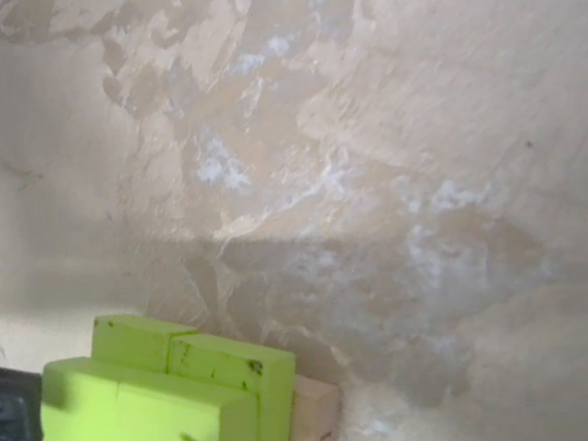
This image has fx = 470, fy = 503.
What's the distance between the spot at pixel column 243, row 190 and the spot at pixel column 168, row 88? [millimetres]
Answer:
49 mm
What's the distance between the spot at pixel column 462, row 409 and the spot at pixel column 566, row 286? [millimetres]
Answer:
33 mm
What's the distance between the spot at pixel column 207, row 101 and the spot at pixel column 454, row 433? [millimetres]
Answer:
115 mm
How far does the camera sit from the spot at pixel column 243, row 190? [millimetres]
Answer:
148 mm
